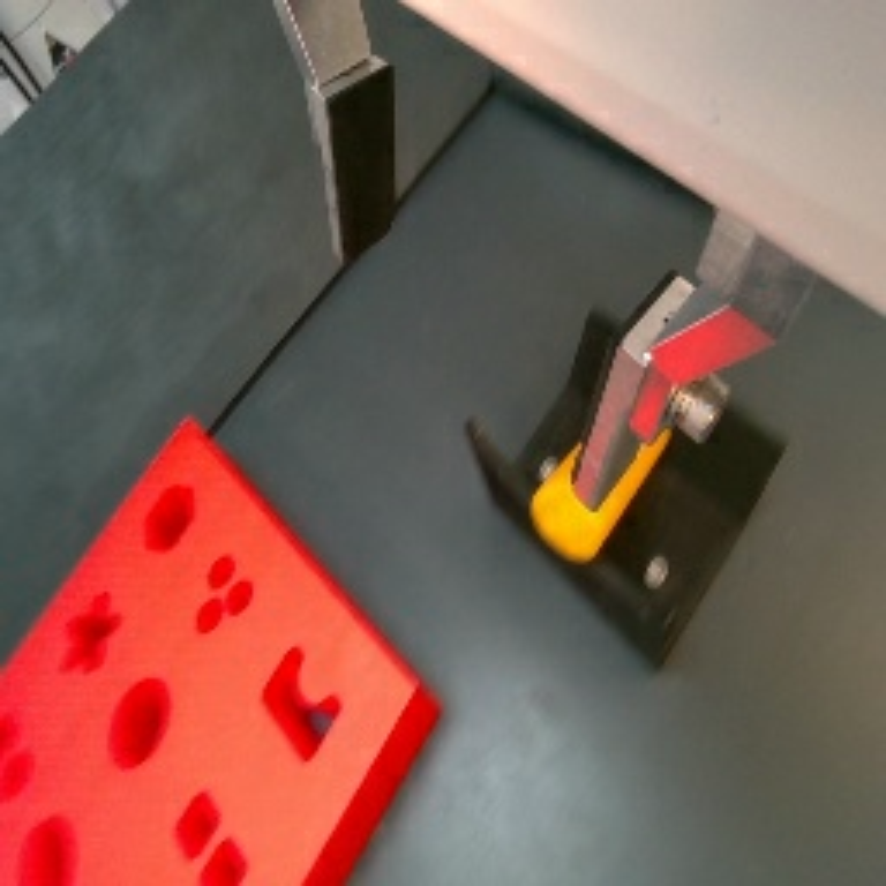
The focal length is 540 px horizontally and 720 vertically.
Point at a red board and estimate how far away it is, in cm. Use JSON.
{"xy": [199, 704], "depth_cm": 30.0}
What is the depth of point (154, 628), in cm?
32.7
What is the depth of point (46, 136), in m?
0.383
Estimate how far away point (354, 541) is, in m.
0.366
